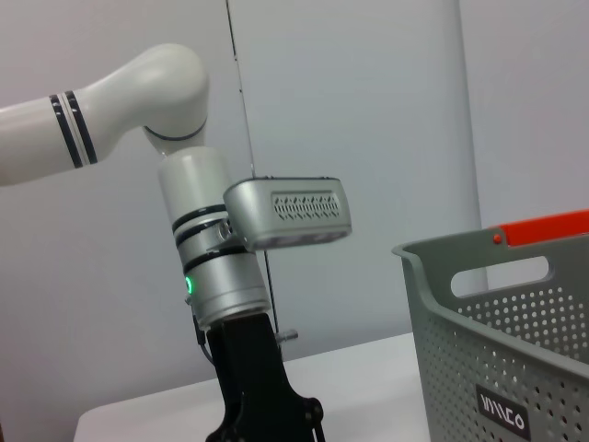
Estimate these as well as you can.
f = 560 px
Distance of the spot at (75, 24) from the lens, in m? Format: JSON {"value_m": 0.788}
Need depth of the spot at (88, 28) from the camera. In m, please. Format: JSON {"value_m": 0.792}
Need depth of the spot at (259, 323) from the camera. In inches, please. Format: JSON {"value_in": 17.9}
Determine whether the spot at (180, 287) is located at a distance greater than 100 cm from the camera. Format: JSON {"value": false}
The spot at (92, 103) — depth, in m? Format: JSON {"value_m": 0.470}
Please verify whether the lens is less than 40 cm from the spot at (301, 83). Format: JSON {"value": false}
